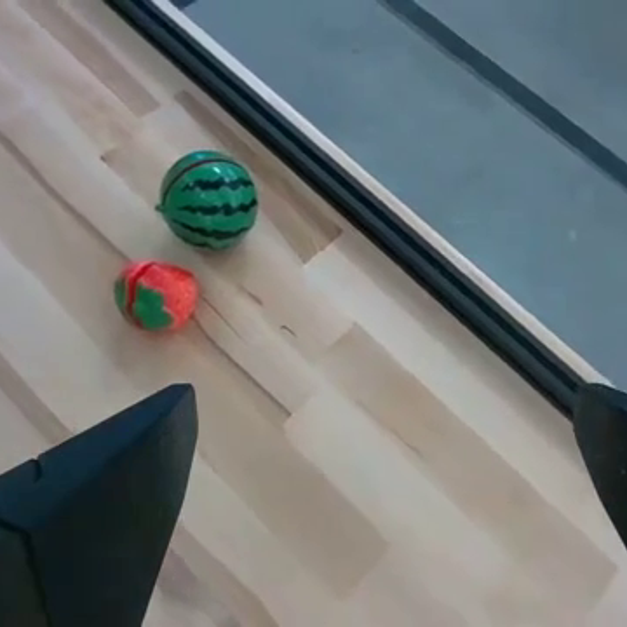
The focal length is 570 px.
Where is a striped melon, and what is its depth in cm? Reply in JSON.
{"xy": [209, 201], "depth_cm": 34.7}
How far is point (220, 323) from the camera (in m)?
0.373
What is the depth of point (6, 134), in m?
0.406
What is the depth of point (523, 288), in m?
1.420
